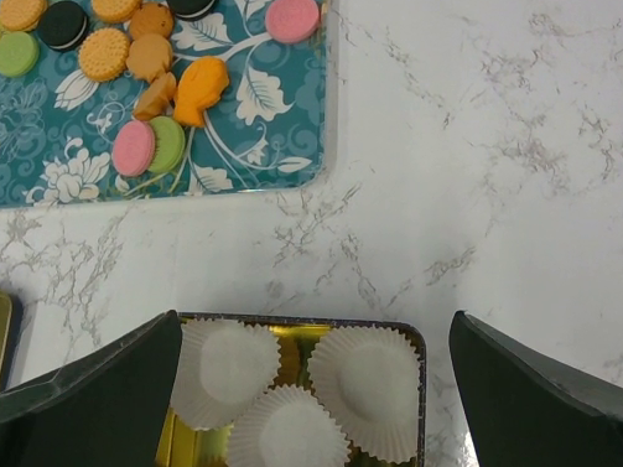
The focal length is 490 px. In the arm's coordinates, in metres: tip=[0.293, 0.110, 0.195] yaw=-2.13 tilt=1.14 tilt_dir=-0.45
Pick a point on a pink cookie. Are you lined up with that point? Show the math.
Pink cookie: at (294, 14)
Spot straight below the gripper: (373, 359)
Error right in the picture ≈ -0.054 m
Error up in the picture ≈ 0.269 m
Picture right, in the arm's axes = (cos(yaw), sin(yaw)) = (cos(-2.13), sin(-2.13)) = (-0.531, -0.848)
Picture up, in the arm's axes = (-sin(yaw), cos(yaw)) = (0.848, -0.531)
Move = error right × picture right + error up × picture up = -0.054 × (-0.531, -0.848) + 0.269 × (0.848, -0.531) = (0.257, -0.097) m
New position = tip + move = (0.293, 0.110) + (0.257, -0.097) = (0.550, 0.013) m
Length of the move = √(0.257² + (-0.097)²) = 0.275 m
Lined up (within 0.02 m)? 0.275 ≥ 0.02, so no
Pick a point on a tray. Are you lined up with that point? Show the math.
Tray: at (27, 140)
Spot straight below the gripper: (373, 359)
Error right in the picture ≈ -0.297 m
Error up in the picture ≈ 0.192 m
Picture right, in the arm's axes = (cos(yaw), sin(yaw)) = (cos(-2.13), sin(-2.13)) = (-0.531, -0.848)
Picture up, in the arm's axes = (-sin(yaw), cos(yaw)) = (0.848, -0.531)
Move = error right × picture right + error up × picture up = -0.297 × (-0.531, -0.848) + 0.192 × (0.848, -0.531) = (0.321, 0.150) m
New position = tip + move = (0.293, 0.110) + (0.321, 0.150) = (0.614, 0.260) m
Length of the move = √(0.321² + 0.150²) = 0.354 m
Lined up (within 0.02 m)? 0.354 ≥ 0.02, so no
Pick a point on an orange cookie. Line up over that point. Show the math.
Orange cookie: at (104, 51)
Spot straight below the gripper: (373, 359)
Error right in the picture ≈ -0.218 m
Error up in the picture ≈ 0.259 m
Picture right, in the arm's axes = (cos(yaw), sin(yaw)) = (cos(-2.13), sin(-2.13)) = (-0.531, -0.848)
Picture up, in the arm's axes = (-sin(yaw), cos(yaw)) = (0.848, -0.531)
Move = error right × picture right + error up × picture up = -0.218 × (-0.531, -0.848) + 0.259 × (0.848, -0.531) = (0.335, 0.047) m
New position = tip + move = (0.293, 0.110) + (0.335, 0.047) = (0.628, 0.157) m
Length of the move = √(0.335² + 0.047²) = 0.338 m
Lined up already (within 0.02 m)? 0.338 ≥ 0.02, so no
